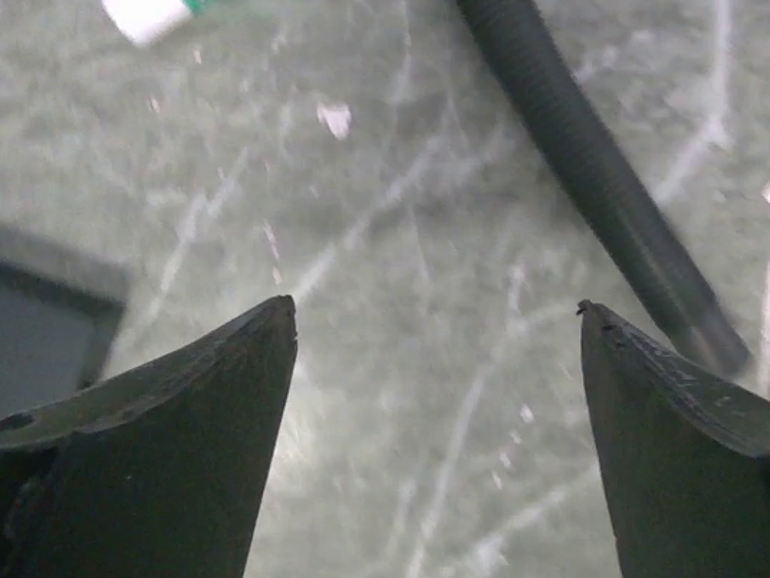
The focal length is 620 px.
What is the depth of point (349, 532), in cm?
24.4
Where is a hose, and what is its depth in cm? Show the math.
Position in the image: (563, 124)
Edge pixels: (541, 152), (599, 118)
Apparent size = √((599 - 541)² + (152 - 118)²) = 67 px
True size ≈ 2.3 cm
Depth = focal length · true size / apparent size = 620 · 2.3 / 67 = 21.3 cm
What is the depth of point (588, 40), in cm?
22.8
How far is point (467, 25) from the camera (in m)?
0.212
